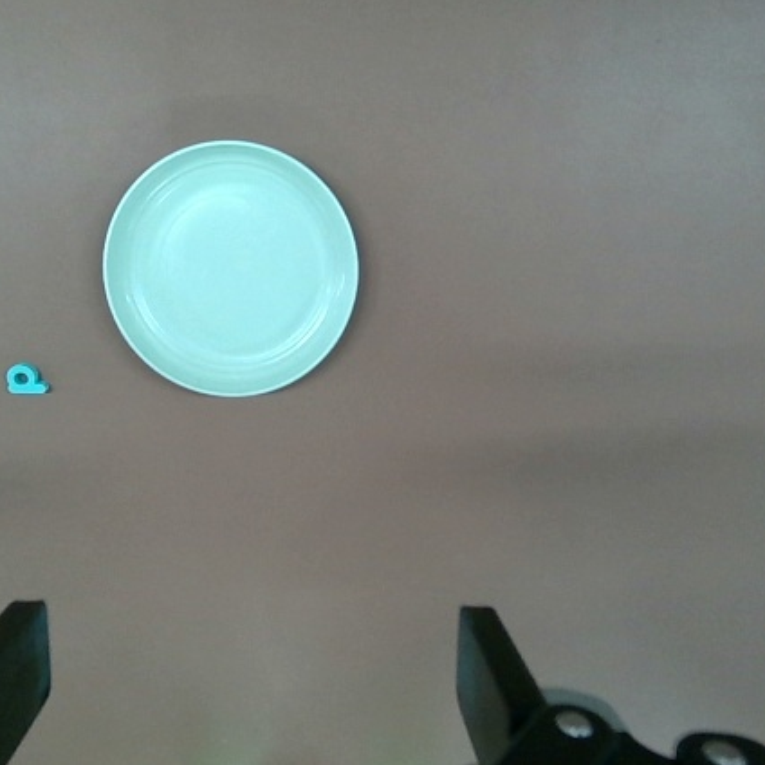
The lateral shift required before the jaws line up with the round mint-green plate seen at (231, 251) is 45 mm left.
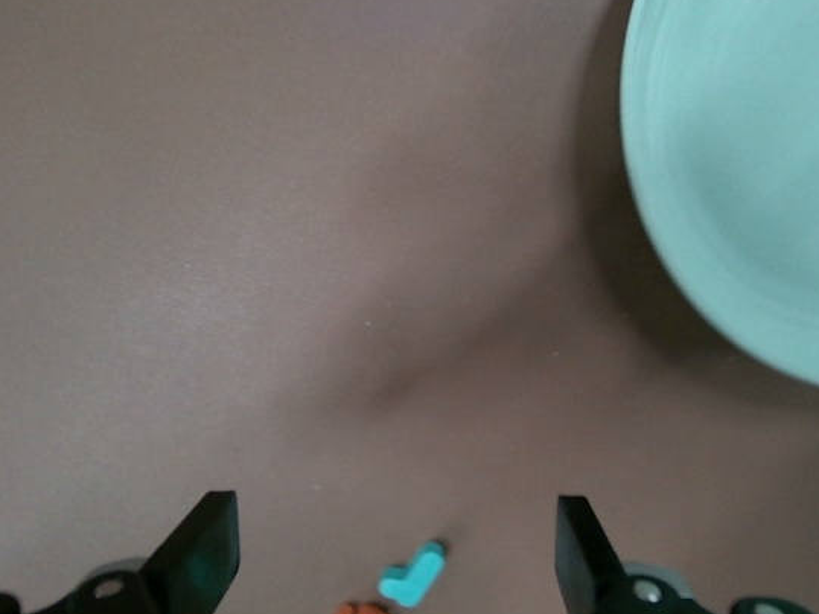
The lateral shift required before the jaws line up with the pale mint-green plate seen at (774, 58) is 127 mm right.
